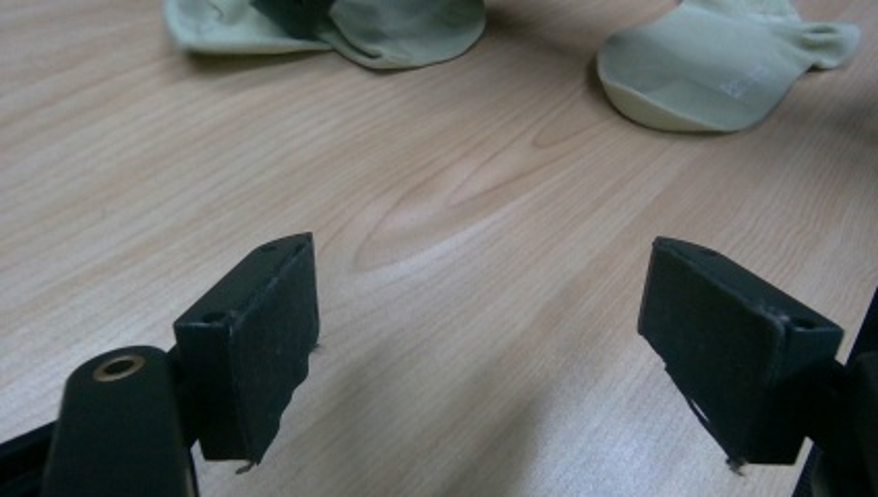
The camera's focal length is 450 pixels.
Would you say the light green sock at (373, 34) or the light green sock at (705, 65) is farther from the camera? light green sock at (705, 65)
